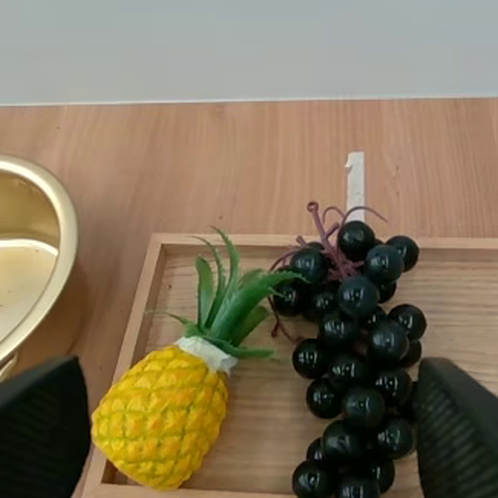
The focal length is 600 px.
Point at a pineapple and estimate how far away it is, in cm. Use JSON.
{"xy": [158, 419], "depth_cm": 26.8}
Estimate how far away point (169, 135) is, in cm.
46.8
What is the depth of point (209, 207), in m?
0.423
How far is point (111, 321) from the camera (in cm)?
37.4
